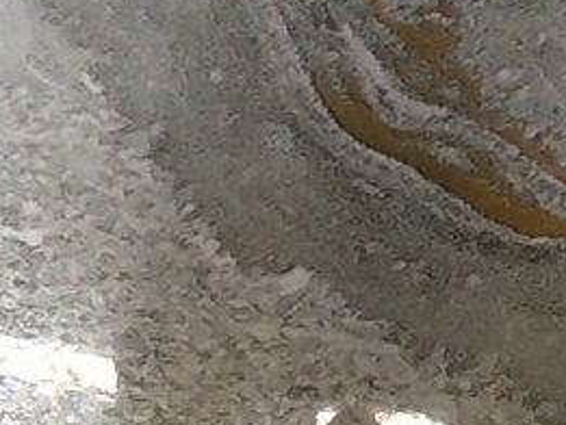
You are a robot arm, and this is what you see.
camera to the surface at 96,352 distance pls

9.2 cm

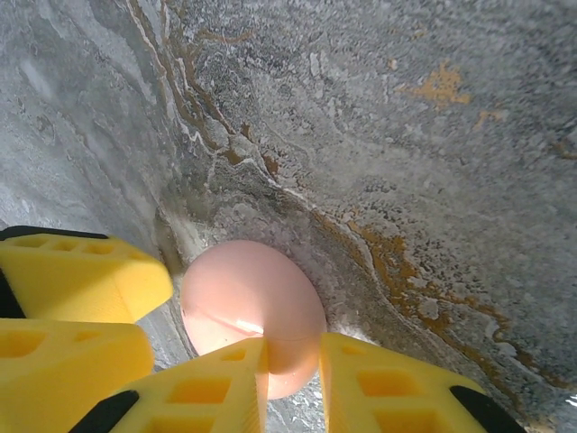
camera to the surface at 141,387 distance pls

6.5 cm

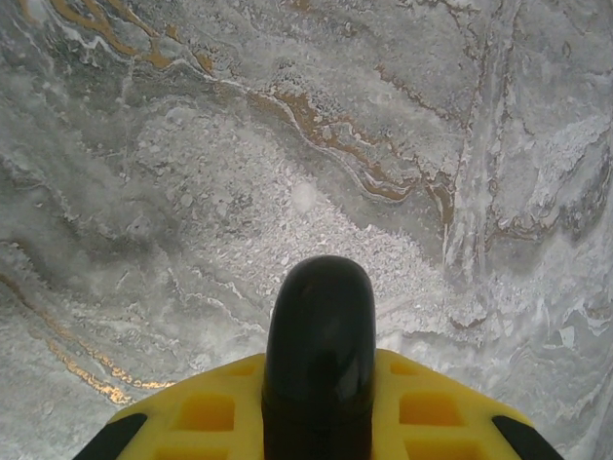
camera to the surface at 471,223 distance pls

22.6 cm

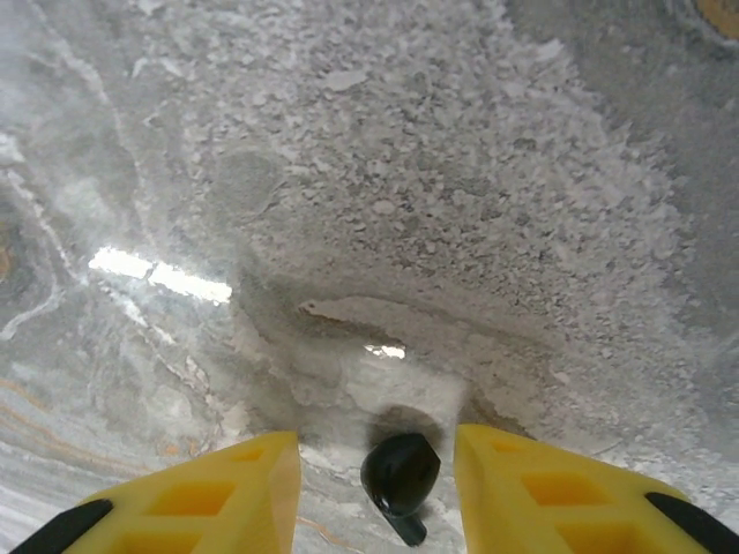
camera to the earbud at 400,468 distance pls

9.1 cm

